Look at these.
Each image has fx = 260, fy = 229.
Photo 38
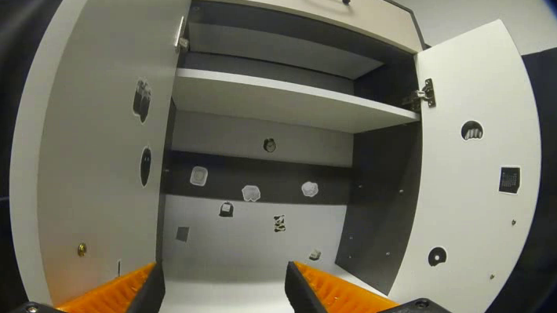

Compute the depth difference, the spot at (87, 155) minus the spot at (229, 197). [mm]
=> Around -505 mm.
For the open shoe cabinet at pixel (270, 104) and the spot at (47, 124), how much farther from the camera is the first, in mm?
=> Around 406 mm.
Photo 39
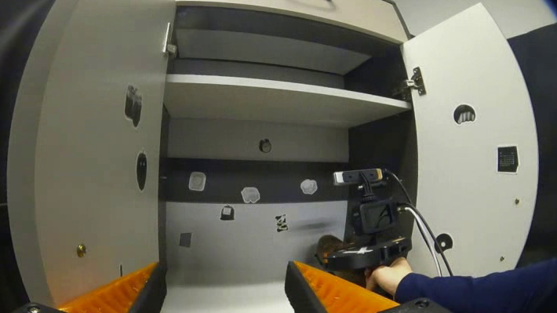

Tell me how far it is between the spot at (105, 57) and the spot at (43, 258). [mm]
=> Around 118 mm.
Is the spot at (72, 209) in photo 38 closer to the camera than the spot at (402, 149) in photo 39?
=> Yes.
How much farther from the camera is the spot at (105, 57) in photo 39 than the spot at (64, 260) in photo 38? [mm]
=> 38 mm.
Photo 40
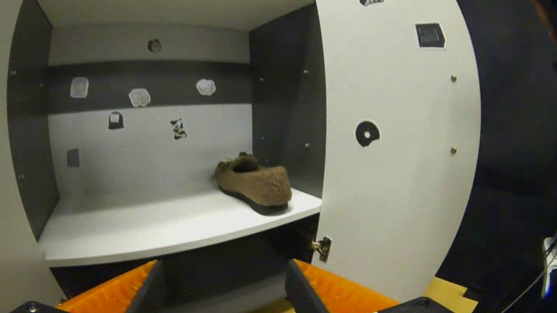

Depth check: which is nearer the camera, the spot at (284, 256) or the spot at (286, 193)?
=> The spot at (286, 193).
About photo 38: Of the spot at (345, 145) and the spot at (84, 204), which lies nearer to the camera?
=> The spot at (84, 204).
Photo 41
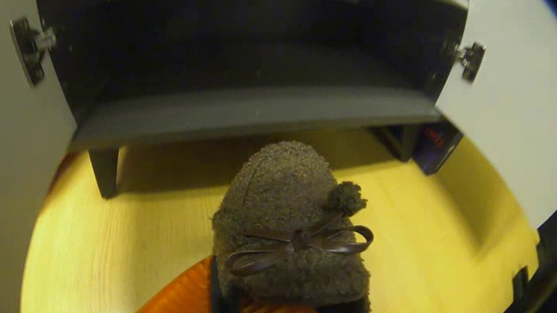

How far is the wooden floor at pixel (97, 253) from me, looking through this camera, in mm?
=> Around 200 mm.
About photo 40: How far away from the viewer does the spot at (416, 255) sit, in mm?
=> Around 289 mm.
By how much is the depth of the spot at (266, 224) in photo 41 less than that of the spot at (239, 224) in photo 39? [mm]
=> 460 mm.
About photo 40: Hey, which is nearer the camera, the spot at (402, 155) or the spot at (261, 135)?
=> The spot at (402, 155).
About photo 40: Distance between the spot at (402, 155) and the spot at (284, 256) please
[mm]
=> Around 383 mm.
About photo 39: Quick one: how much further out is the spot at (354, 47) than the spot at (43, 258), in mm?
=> Around 425 mm.
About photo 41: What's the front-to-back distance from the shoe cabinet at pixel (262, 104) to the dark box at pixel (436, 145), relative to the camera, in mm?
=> Around 107 mm.
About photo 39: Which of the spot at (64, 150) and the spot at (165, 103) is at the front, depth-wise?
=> The spot at (64, 150).
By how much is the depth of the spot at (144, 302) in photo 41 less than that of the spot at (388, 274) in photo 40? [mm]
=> 147 mm.
